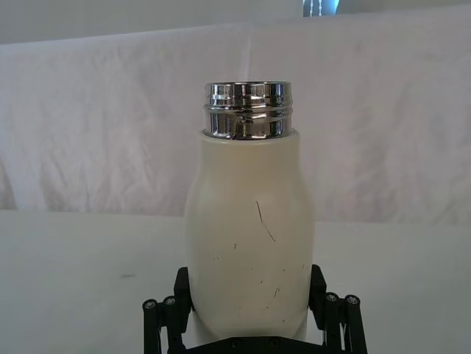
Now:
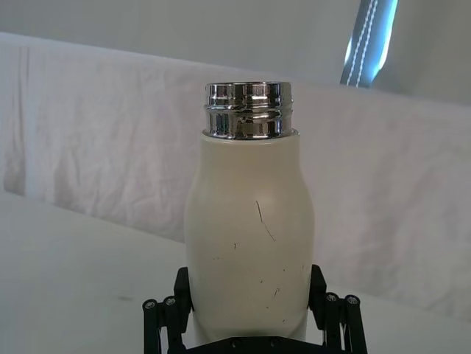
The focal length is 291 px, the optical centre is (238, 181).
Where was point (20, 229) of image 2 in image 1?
[16, 238]
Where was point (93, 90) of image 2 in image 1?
[52, 87]
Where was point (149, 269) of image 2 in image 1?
[148, 245]
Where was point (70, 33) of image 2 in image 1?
[19, 39]
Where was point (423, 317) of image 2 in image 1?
[424, 230]
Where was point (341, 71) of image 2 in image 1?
[300, 11]
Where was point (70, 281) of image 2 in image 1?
[72, 272]
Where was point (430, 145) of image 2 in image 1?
[400, 59]
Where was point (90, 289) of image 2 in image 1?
[93, 274]
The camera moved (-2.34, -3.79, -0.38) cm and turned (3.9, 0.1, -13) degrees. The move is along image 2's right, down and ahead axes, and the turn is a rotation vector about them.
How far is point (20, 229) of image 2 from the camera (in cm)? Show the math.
In image 1: (16, 238)
Lens distortion: small
With the camera's turn undone = (16, 238) rotated by (-3.9, -0.1, 13) degrees = (4, 206)
Parallax in y = 206 - 229 = -23 px
Pixels from centre = 206 - 181 = 25 px
Depth = (focal length * move down - pixels from centre * move ahead) / parallax = (291 * (-3.79) - 25 * (-0.38)) / (-23) = (-1102.89 - (-9.5)) / (-23) = -1093.39 / (-23) = 47.5 cm
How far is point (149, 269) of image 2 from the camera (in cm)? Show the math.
In image 1: (148, 245)
Lens distortion: small
With the camera's turn undone = (148, 245) rotated by (-3.9, -0.1, 13) degrees = (132, 244)
Parallax in y = 244 - 269 = -25 px
Pixels from centre = 244 - 181 = 63 px
Depth = (focal length * move down - pixels from centre * move ahead) / parallax = (291 * (-3.79) - 63 * (-0.38)) / (-25) = (-1102.89 - (-23.94)) / (-25) = -1078.95 / (-25) = 43.2 cm
